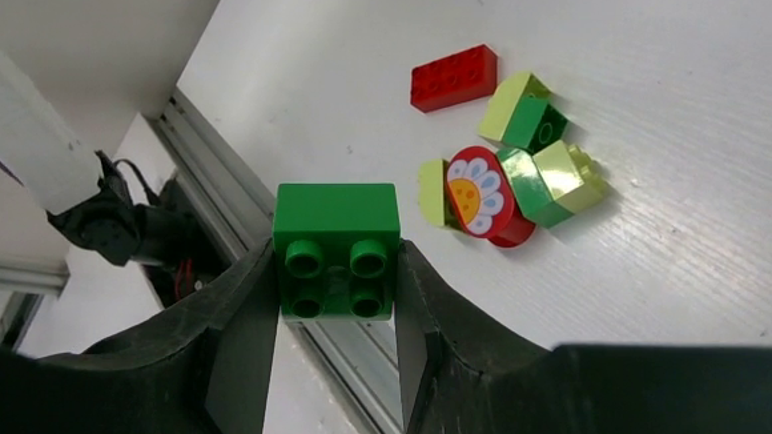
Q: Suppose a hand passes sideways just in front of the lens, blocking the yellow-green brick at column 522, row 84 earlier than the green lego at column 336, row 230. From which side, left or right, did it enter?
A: right
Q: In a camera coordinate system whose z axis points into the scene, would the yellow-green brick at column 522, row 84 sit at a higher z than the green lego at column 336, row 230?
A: yes
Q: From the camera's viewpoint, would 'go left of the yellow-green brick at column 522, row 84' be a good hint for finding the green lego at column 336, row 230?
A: yes
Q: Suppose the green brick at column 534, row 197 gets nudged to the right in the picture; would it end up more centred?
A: no
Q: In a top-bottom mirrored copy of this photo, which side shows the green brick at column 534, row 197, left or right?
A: right
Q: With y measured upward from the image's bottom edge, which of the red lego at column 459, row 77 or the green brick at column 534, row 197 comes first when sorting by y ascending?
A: the green brick
